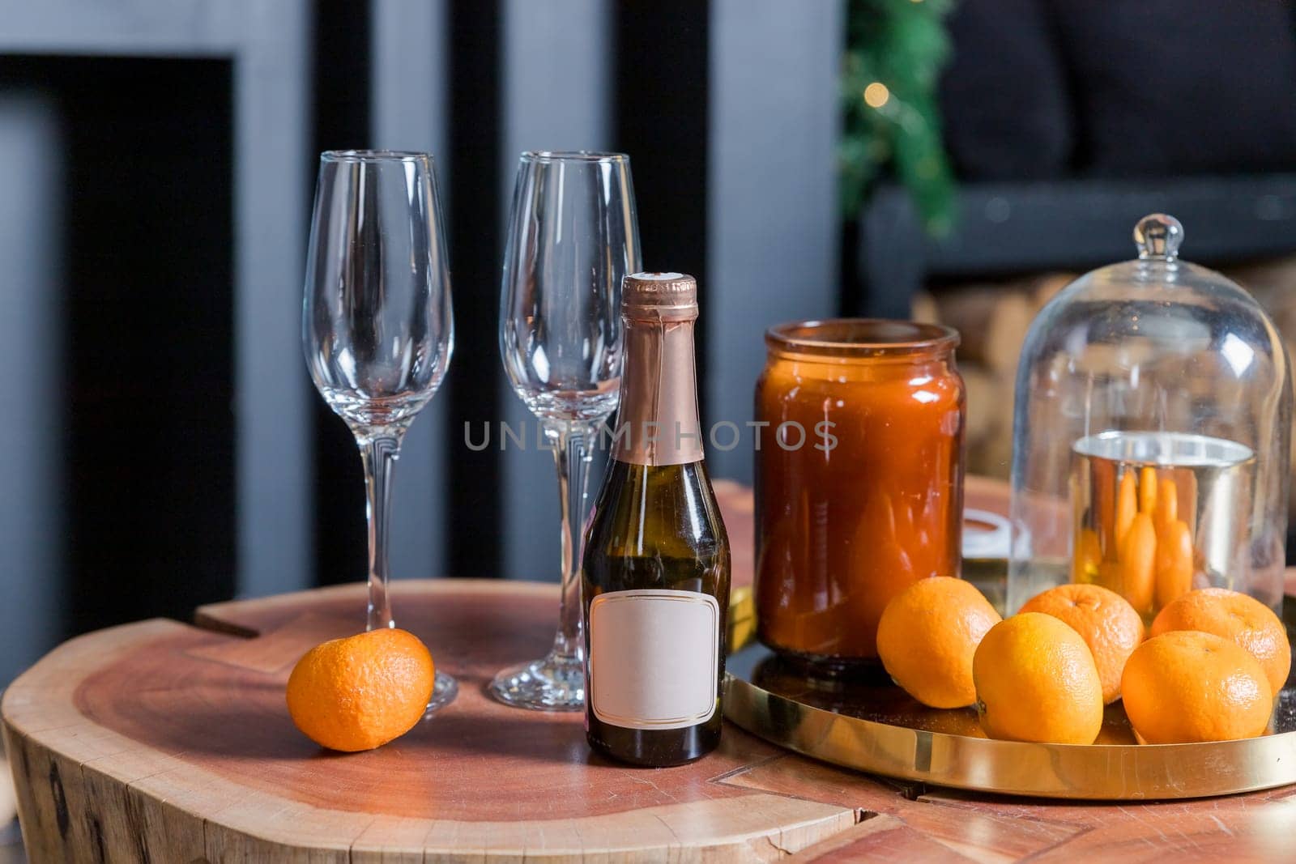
The physical width of the tangerine near (x=360, y=689) comes out to 62mm.
Side to side, the width of the amber glass jar is about 89mm.
Seen from the camera, the tangerine near (x=360, y=689) lies at a depth of 883mm.
The distance of the mandarin orange on table near (x=1195, y=689) from the tangerine near (x=360, y=689) is about 334mm.
Of the champagne flute near (x=376, y=321) and the amber glass jar, the bigger one in real life is the champagne flute.
The champagne flute near (x=376, y=321) is approximately 63mm in width.
Along its longest axis, the champagne bottle near (x=654, y=550) measures 197mm.
A grasp on the mandarin orange on table near (x=1195, y=689) requires a jaw opening of about 60mm.
